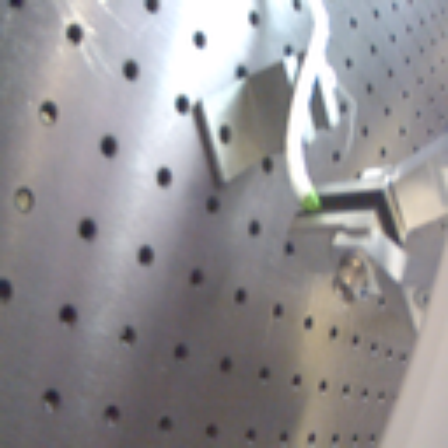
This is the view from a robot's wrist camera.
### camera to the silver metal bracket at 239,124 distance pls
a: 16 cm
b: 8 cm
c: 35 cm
a: 16 cm

